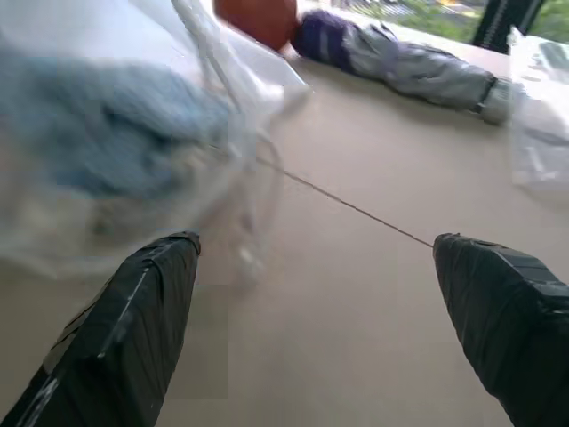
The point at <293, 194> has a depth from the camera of 23 cm.
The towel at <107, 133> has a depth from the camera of 17 cm.
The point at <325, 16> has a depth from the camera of 36 cm.
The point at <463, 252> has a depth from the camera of 9 cm.
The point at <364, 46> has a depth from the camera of 35 cm.
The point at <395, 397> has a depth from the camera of 12 cm.
